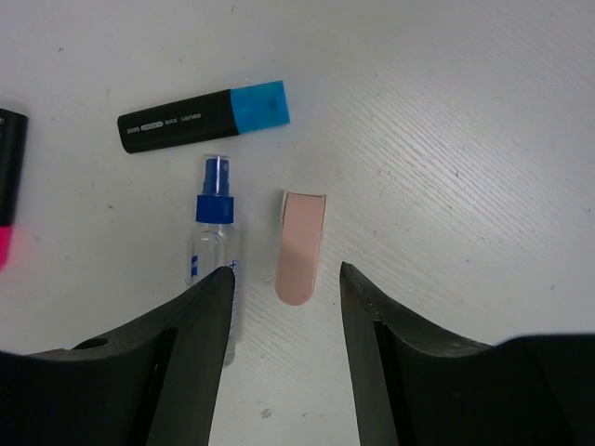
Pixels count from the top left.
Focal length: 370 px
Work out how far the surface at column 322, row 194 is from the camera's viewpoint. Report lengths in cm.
23.6 cm
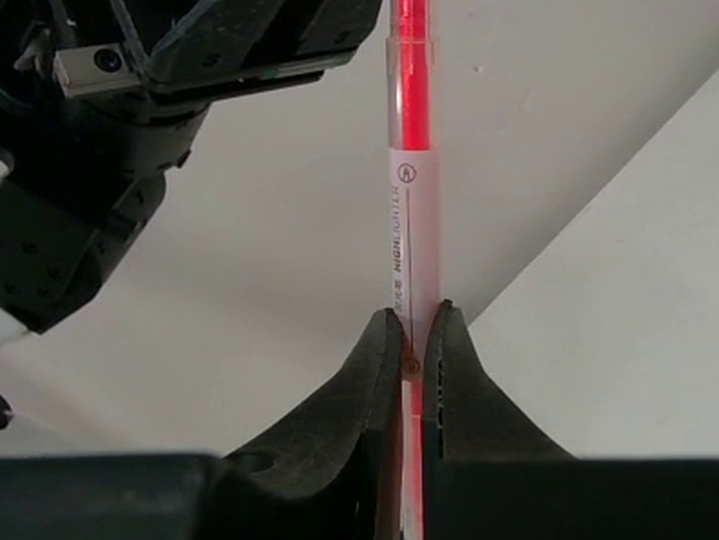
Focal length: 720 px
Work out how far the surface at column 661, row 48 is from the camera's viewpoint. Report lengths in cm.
68.9 cm
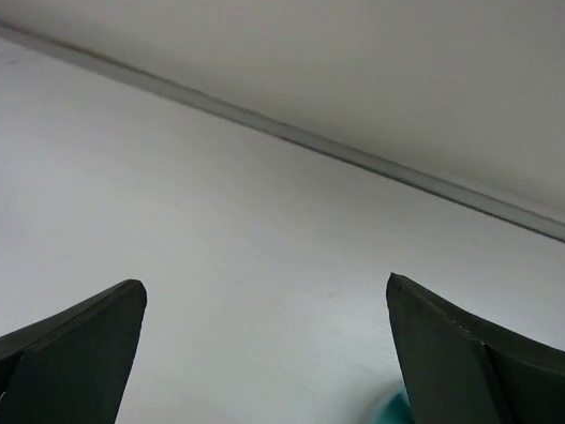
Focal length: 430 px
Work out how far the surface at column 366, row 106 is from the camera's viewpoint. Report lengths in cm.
42.0 cm
